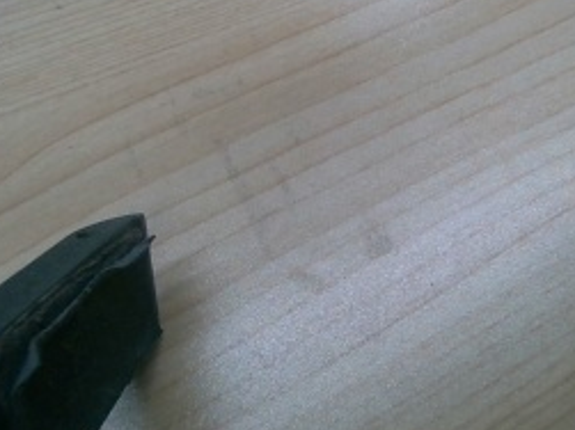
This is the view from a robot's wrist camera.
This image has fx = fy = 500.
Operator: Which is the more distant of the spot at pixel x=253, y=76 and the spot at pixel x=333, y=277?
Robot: spot at pixel x=253, y=76
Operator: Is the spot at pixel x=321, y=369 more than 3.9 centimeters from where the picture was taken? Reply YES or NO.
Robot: YES
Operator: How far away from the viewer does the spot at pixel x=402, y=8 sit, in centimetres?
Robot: 13.1
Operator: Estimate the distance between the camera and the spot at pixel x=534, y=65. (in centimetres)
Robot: 11.9
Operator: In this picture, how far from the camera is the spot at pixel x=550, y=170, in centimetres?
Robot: 10.6
